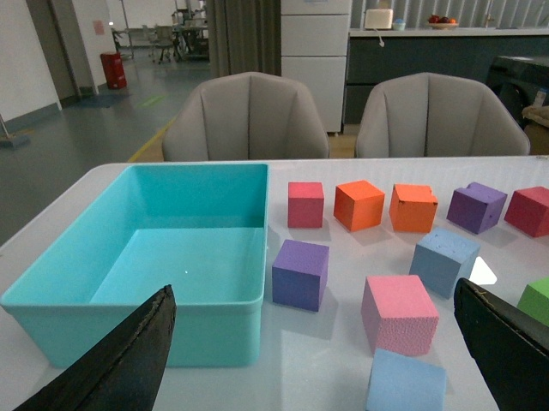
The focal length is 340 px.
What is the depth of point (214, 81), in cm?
103.5
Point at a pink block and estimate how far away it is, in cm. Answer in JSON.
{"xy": [305, 196], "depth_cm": 55.6}
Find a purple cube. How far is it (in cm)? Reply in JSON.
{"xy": [477, 205], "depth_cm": 54.3}
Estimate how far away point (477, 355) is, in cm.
9.0
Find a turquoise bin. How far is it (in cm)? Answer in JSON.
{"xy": [184, 226], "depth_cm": 59.0}
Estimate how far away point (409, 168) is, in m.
0.808
